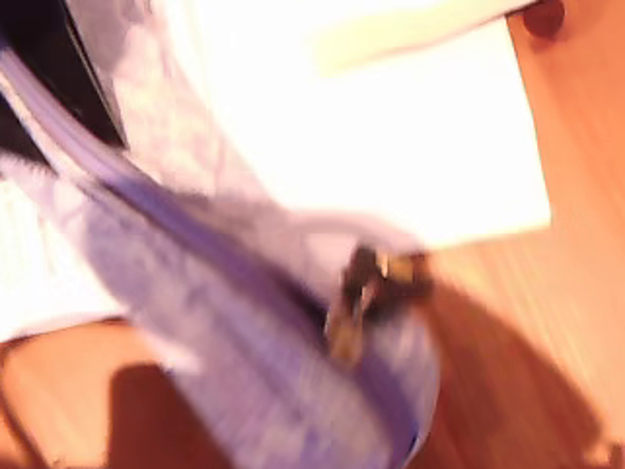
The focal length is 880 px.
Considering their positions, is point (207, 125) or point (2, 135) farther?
point (207, 125)

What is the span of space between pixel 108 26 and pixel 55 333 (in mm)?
96

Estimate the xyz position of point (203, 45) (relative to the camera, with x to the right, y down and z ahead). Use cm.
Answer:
(-3.4, -5.9, 28.6)

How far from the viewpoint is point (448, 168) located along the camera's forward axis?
11.07 inches

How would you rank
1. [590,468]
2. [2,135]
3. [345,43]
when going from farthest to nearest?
[345,43], [590,468], [2,135]

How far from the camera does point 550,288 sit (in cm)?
27.5

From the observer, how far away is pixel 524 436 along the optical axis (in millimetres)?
266

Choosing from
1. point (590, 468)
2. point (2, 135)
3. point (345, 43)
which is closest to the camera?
point (2, 135)

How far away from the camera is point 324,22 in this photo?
28.8 cm

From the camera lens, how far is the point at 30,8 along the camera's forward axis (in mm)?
177

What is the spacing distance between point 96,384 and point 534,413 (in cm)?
13.5

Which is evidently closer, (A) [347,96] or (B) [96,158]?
(B) [96,158]

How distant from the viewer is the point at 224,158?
279mm

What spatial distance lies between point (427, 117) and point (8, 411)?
0.158m

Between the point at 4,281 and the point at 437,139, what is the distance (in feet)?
0.463

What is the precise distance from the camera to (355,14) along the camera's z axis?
289 millimetres

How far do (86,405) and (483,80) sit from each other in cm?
16.0

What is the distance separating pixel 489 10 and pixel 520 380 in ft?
0.385

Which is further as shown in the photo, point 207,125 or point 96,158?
point 207,125

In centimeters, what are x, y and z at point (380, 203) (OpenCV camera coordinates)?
(2.1, -1.0, 27.8)

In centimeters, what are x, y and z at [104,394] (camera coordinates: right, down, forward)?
(-6.4, 4.9, 26.5)

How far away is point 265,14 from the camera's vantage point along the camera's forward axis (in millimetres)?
288

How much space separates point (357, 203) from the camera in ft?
0.912
